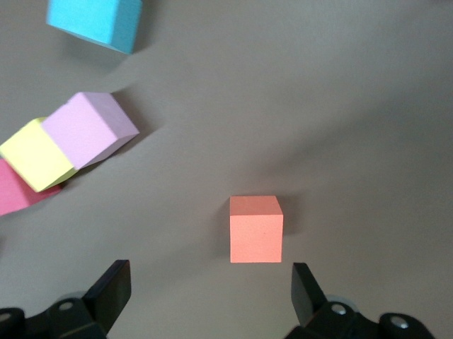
(1) Which sideways direction, right or left, would not bring the gripper nearer to the pink block at <255, 215> as the camera sees it?
(A) left
(B) right
Solution: (A)
(2) If image x increased to the left instead, would the x of the blue block at <106, 22> minus the x of the pink cube at <18, 195> be positive or negative?
(A) negative
(B) positive
Solution: (A)
(3) If the picture were gradually cropped from its right side, which of the blue block at <106, 22> or the pink cube at <18, 195> would survive longer?
(A) the pink cube
(B) the blue block
Solution: (A)
